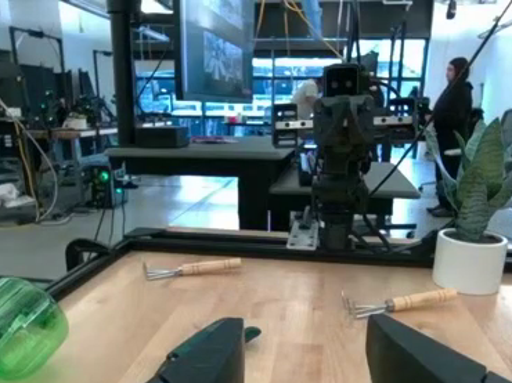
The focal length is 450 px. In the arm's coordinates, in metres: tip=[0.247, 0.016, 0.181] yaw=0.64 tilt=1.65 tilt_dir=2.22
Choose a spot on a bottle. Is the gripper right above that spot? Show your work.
Bottle: at (10, 325)
Where the gripper would land: below the image
Offset right in the image ≈ -0.234 m
Offset up in the image ≈ 0.263 m
Image right, in the arm's axes = (cos(yaw), sin(yaw)) = (cos(0.64), sin(0.64)) = (0.802, 0.597)
Image up, in the arm's axes = (-sin(yaw), cos(yaw)) = (-0.597, 0.802)
Move = offset right · image right + offset up · image up = -0.234 · (0.802, 0.597) + 0.263 · (-0.597, 0.802) = (-0.345, 0.071) m
New position = tip + move = (0.247, 0.016) + (-0.345, 0.071) = (-0.098, 0.087) m
Length of the move = √((-0.345)² + 0.071²) = 0.352 m
Lined up (within 0.02 m)? 0.352 ≥ 0.02, so no
